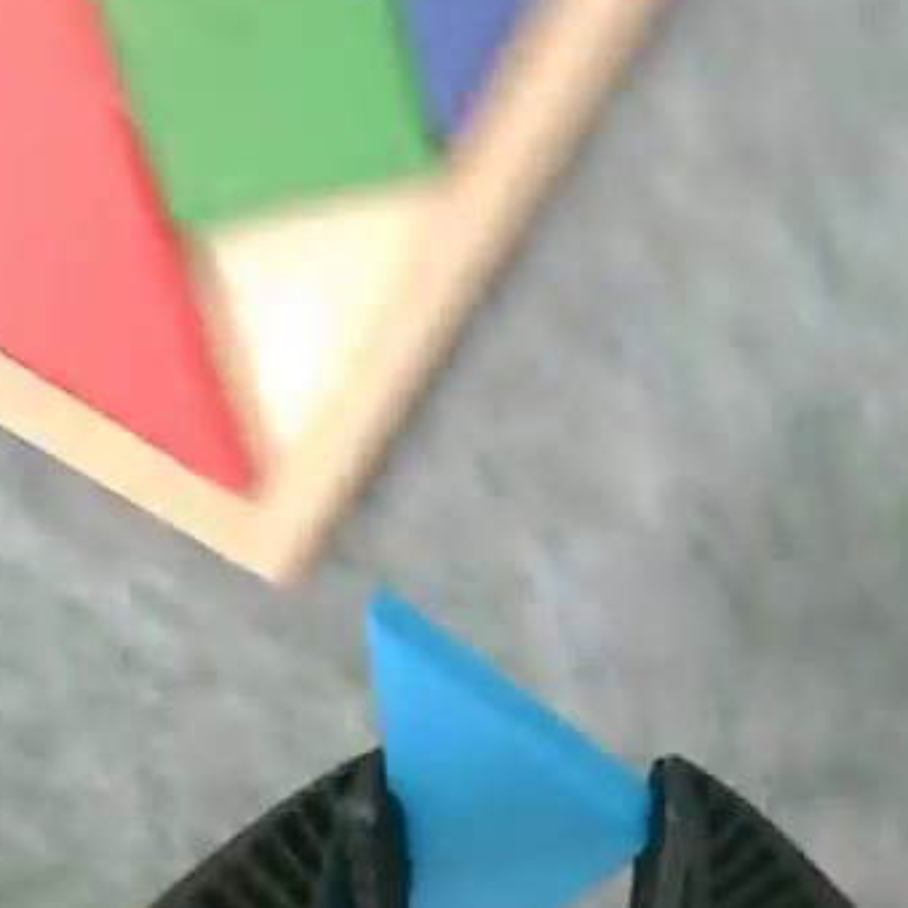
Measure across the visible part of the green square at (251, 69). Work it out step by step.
True size ≈ 3.8 cm
Edge pixels: (130, 100), (399, 32)
Size in pixels = √((399 − 130)² + (100 − 32)²) = 277 px
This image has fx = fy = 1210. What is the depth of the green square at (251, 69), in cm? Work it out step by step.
Distance from the camera = focal length × true size / size in pixels = 1210 × 3.8 / 277 = 16.6 cm
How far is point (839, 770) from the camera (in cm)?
22.0
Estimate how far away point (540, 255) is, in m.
0.183
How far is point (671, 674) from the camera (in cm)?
21.1
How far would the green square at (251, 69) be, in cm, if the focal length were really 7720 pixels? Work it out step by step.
Distance from the camera = focal length × true size / size in pixels = 7720 × 3.8 / 277 = 105.9 cm
